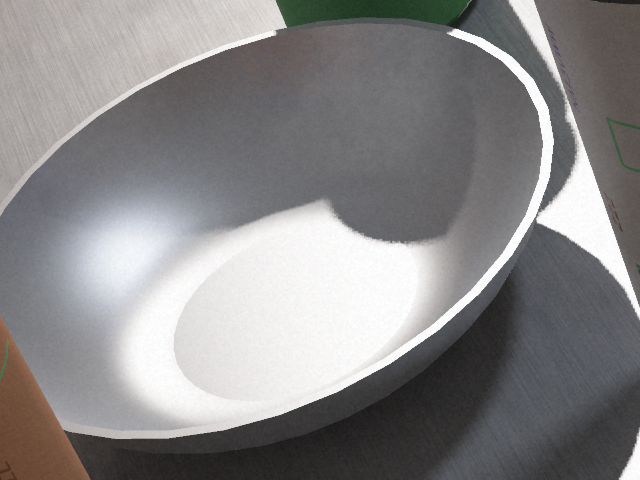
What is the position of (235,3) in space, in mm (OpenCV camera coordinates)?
(-30, -85, 907)

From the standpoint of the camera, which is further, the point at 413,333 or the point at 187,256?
the point at 187,256

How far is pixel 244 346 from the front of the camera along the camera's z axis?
751mm

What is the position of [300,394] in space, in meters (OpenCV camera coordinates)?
(-0.006, 0.044, 0.726)

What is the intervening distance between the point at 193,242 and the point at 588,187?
12.6 cm

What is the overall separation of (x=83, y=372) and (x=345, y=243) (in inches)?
3.53

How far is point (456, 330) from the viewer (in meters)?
0.68

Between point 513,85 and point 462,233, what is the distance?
47 millimetres

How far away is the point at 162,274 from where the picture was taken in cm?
78.7

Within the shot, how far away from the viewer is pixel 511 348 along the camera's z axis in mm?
717

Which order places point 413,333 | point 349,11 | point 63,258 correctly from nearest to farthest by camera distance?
point 413,333, point 63,258, point 349,11

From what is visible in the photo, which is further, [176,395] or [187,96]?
[187,96]

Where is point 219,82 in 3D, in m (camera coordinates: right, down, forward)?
(-0.032, -0.050, 0.805)

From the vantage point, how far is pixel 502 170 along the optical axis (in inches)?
29.31

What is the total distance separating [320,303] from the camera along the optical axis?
2.475 feet

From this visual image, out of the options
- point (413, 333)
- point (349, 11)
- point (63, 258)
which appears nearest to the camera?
point (413, 333)

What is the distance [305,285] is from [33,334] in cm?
8.3

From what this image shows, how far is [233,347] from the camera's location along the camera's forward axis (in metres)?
0.75

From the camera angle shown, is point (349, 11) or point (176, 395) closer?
point (176, 395)

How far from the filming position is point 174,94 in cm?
80.5

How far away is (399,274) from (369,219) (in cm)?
3.1

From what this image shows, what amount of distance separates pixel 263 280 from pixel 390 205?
46 millimetres

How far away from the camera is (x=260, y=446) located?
72.1cm
